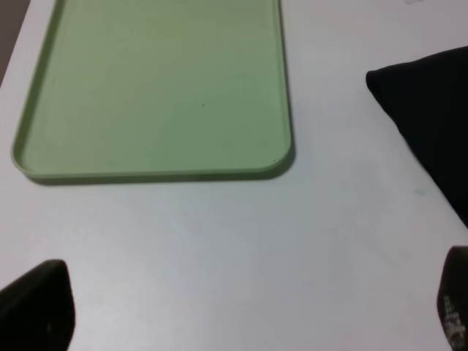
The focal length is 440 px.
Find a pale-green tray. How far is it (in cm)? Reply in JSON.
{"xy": [285, 109], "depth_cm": 44.1}
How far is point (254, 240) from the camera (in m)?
0.38
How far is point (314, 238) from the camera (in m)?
0.38
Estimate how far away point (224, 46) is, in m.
0.50
